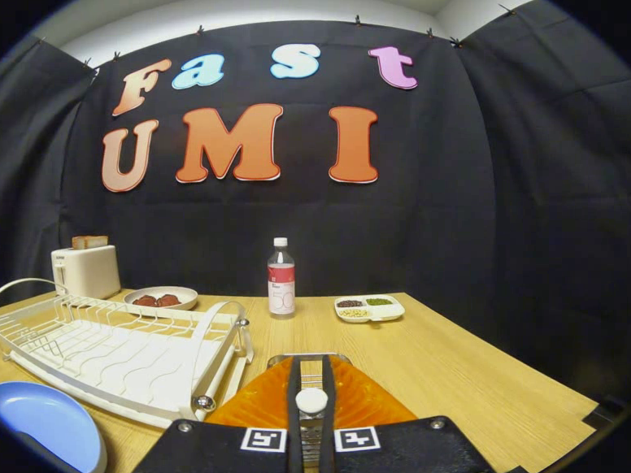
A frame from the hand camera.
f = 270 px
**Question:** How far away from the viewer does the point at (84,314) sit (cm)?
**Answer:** 40.0 centimeters

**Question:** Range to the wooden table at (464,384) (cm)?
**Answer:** 24.3 centimeters

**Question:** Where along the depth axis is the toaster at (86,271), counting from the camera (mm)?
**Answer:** 495 millimeters

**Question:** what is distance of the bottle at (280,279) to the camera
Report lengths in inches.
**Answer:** 21.0 inches

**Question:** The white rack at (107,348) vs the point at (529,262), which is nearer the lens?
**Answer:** the white rack at (107,348)

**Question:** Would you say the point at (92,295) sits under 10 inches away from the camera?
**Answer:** no

